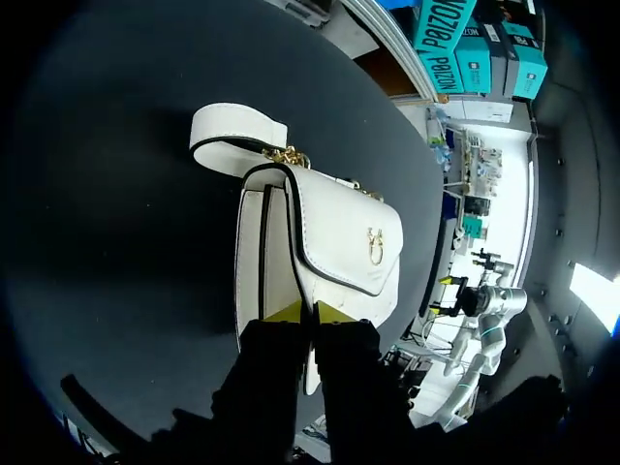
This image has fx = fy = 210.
Prompt: How far is point (153,268) away from point (357,92) (cm)?
Response: I'd say 29.4 cm.

Prompt: What is the distance between the camera and point (422,82) (cm)?
Response: Approximately 61.2 cm.

Prompt: From this vantage point, how far off is point (459,212) (cm)?
Response: I'd estimate 364.1 cm.

Prompt: How far away from the viewer does point (401,202) sit (cm)?
Response: I'd say 37.3 cm.

Prompt: Identify whichever of point (424,263) and point (153,268) lies farther from the camera.
Response: That's point (424,263).

